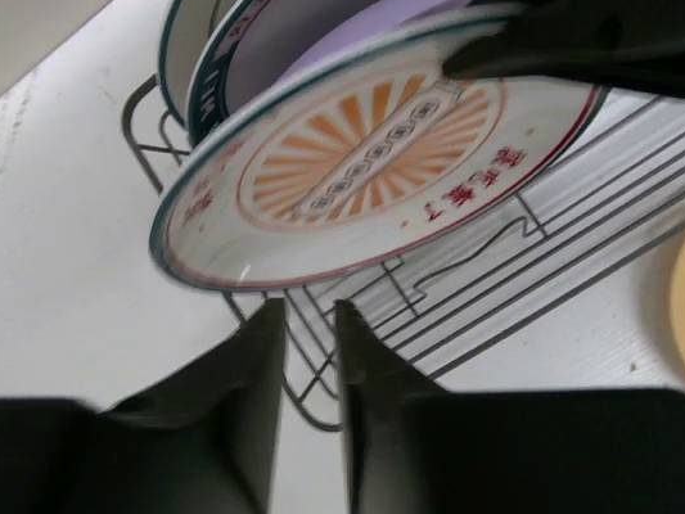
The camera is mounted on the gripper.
Q: depth of the surface at [537, 327]
A: 38.9 centimetres
B: 144.8 centimetres
C: 75.1 centimetres
A: A
Q: depth of the surface at [634, 19]
A: 5.8 centimetres
B: 10.3 centimetres
A: B
Q: depth of the surface at [528, 109]
A: 22.8 centimetres
B: 139.8 centimetres
C: 76.4 centimetres
D: 41.8 centimetres
A: A
Q: depth of the surface at [138, 168]
A: 70.3 centimetres
B: 43.4 centimetres
A: B
Q: depth of the surface at [598, 242]
A: 60.9 centimetres
B: 23.6 centimetres
C: 37.9 centimetres
A: C
Q: depth of the surface at [199, 181]
A: 16.8 centimetres
B: 57.8 centimetres
C: 25.3 centimetres
D: 38.3 centimetres
A: A
Q: What's the distance from my viewpoint to the surface at [63, 318]?
A: 45.3 centimetres
B: 96.6 centimetres
C: 205.7 centimetres
A: A
Q: Length of the straight line joining the surface at [199, 181] and the surface at [63, 318]?
A: 78.8 centimetres
B: 171.1 centimetres
C: 36.3 centimetres
A: C
